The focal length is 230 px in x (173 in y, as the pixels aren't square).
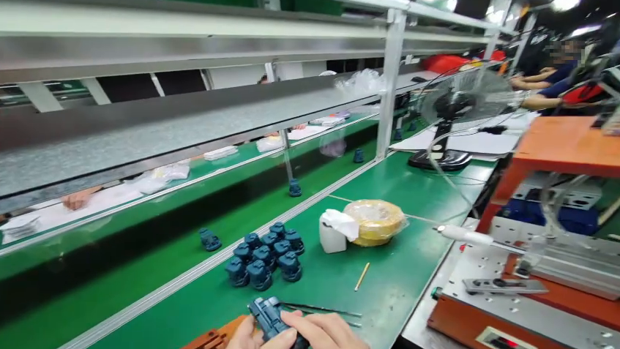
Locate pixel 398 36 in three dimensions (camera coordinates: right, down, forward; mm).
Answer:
(291, -620, 887)

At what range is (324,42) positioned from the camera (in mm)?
1447

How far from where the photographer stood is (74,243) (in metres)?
0.856

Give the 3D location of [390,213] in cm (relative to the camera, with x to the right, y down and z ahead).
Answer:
(18.7, 12.5, 57.1)

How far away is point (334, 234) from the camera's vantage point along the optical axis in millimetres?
555

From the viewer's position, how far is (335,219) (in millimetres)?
510

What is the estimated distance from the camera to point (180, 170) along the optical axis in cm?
123.7

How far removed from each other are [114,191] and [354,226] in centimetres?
123.5

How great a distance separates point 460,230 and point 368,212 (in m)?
0.191

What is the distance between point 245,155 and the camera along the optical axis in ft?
5.071

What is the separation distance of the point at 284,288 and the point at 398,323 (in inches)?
8.74

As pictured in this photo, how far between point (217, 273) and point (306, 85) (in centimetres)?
93.4

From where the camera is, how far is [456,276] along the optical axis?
38.7 centimetres

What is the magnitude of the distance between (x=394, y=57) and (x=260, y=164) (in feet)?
2.864

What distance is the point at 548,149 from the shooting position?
29.1cm

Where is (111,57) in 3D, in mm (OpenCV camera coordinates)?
(-982, -768, 1080)

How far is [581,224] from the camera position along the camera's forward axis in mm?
1331
